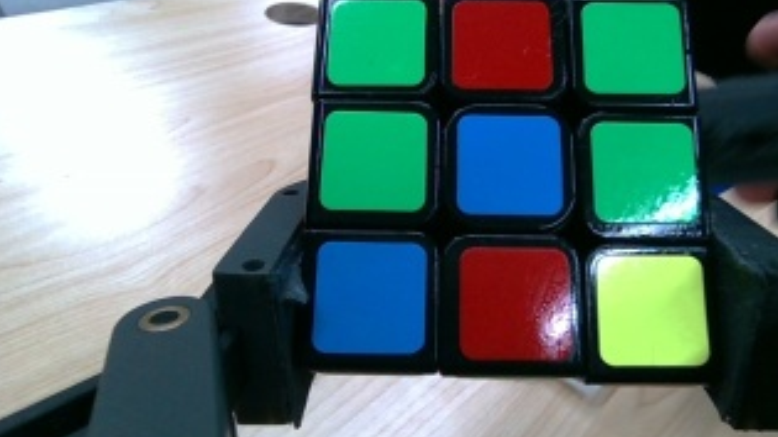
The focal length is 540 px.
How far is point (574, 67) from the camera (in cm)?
8.6
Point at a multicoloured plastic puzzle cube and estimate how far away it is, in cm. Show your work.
Location: (505, 220)
Opposite edges: (308, 182), (703, 192)
Size in the image = √((703 - 308)² + (192 - 182)²) = 395 px
Real size ≈ 6.1 cm
Distance = focal length · real size / size in the image = 540 · 6.1 / 395 = 8.3 cm
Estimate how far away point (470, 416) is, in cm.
20.6
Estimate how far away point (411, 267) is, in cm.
7.8
